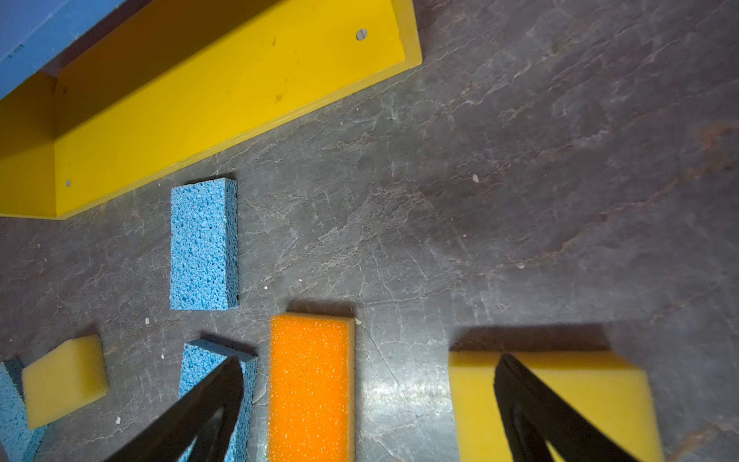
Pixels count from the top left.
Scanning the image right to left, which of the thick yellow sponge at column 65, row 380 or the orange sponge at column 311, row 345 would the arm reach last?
The thick yellow sponge.
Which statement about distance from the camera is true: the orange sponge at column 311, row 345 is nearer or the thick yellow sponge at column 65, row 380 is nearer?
The orange sponge is nearer.
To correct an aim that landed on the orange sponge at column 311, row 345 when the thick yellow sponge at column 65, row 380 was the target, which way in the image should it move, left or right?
Left.
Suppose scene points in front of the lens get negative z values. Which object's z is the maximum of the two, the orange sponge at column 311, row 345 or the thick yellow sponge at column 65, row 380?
The orange sponge.
